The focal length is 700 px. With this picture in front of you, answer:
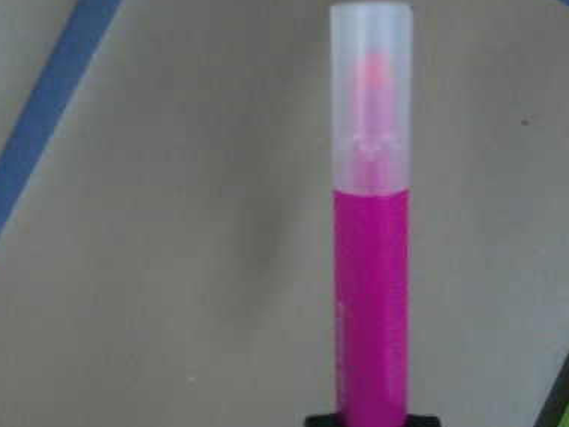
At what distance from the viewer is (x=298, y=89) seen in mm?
193

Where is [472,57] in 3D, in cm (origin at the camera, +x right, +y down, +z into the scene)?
(5.1, -4.3, 18.8)

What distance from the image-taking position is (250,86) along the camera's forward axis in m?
0.19

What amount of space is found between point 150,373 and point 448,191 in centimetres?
10.9

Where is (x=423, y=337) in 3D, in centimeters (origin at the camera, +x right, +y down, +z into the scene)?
(4.3, 3.8, 21.3)

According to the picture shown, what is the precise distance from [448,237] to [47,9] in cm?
12.9

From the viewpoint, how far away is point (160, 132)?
0.654 feet

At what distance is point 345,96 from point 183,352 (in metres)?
0.12

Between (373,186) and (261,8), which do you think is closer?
(373,186)

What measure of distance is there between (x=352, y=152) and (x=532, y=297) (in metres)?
0.10

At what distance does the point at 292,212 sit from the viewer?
0.20 m

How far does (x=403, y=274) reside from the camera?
0.14 metres

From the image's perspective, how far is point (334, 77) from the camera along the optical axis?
0.13m

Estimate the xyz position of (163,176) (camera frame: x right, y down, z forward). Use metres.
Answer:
(-0.035, -0.011, 0.203)

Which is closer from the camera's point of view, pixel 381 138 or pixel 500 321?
pixel 381 138

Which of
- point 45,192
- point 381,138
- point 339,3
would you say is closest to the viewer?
point 381,138

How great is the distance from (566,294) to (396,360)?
9.4cm

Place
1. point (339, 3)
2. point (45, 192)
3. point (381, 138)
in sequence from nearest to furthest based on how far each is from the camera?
point (381, 138) → point (339, 3) → point (45, 192)

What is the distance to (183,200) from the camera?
8.07 inches

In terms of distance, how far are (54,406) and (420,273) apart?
0.12 metres

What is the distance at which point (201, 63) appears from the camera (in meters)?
0.19

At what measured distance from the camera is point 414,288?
0.21 meters

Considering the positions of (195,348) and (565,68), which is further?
(195,348)
